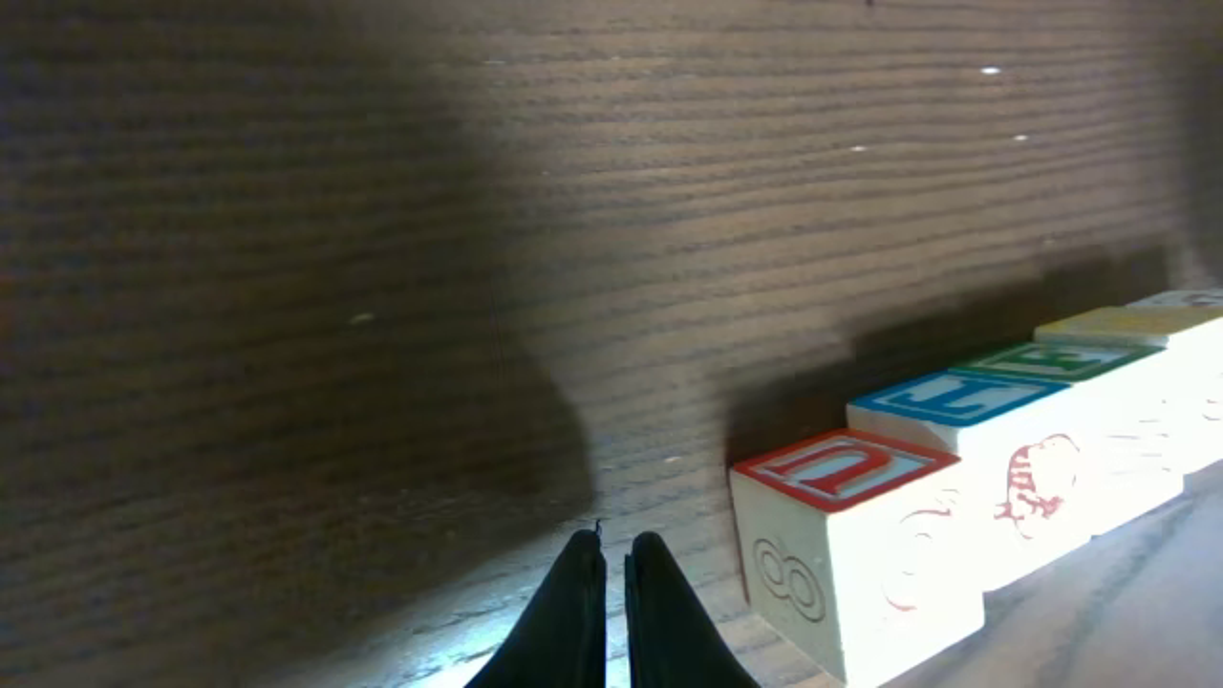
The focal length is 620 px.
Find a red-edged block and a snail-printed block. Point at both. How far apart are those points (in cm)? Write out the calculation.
Red-edged block: at (843, 467), depth: about 10.8 cm
Snail-printed block: at (864, 589), depth: about 9.5 cm
Difference across the image: about 1.6 cm
Depth difference = 10.8 - 9.5 = 1.3 cm
Total distance = sqrt(difference across the image^2 + depth difference^2) = sqrt(1.6^2 + 1.3^2) = 2.1 cm
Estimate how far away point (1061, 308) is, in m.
0.16
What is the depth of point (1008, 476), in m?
0.11
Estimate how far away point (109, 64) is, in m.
0.08
